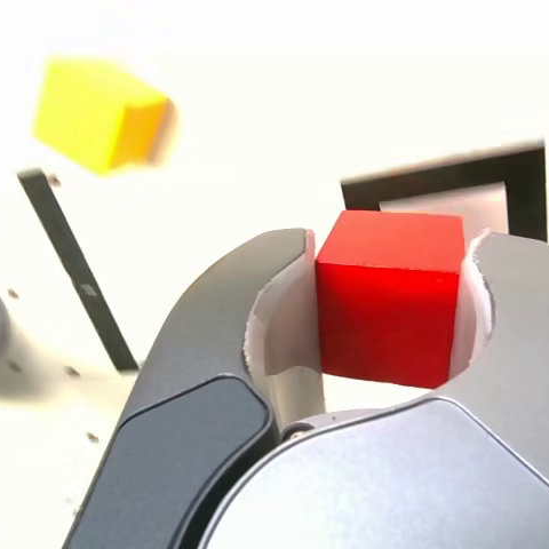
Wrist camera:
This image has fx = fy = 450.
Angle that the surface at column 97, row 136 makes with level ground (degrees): 1
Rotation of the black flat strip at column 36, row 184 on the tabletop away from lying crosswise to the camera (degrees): 73
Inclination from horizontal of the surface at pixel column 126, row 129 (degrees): 88
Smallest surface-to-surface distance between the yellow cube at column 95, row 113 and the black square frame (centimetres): 10
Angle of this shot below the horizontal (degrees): 59
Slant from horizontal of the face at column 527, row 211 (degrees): 0
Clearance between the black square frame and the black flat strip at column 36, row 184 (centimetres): 17
